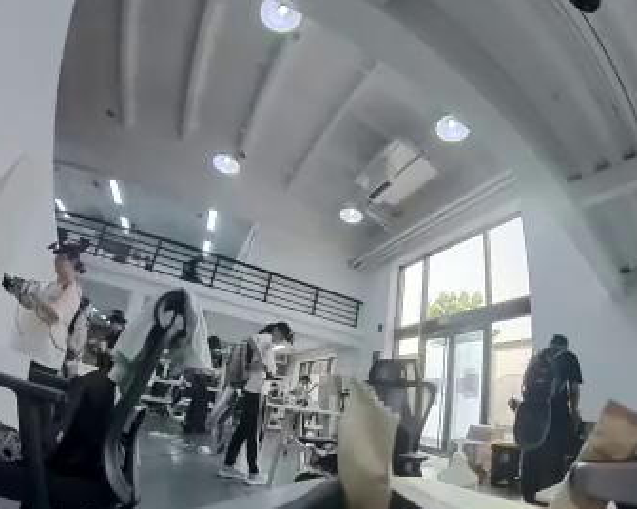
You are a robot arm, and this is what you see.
the spot at <206, 282> distance from lens ... 6.1 metres
the spot at <506, 137>/the spot at <449, 73> farther from lens ... the spot at <506, 137>
3D distance between the spot at <525, 342> and the spot at <206, 282> ... 6.1 metres
the spot at <567, 120> observed depth ... 1.4 metres
the spot at <525, 342> or the spot at <236, 202> nearer camera ... the spot at <525, 342>
range the spot at <506, 137> to the spot at <301, 447> ... 2.1 metres
